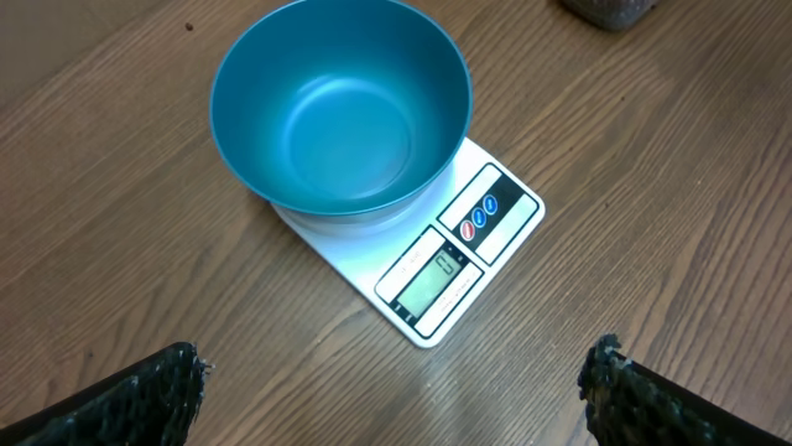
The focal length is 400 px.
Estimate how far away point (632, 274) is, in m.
0.320
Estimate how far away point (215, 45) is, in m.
0.399
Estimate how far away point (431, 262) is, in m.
0.304
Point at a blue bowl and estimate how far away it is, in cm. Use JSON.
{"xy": [342, 104], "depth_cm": 32.4}
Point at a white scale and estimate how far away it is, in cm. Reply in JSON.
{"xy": [422, 253], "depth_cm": 30.5}
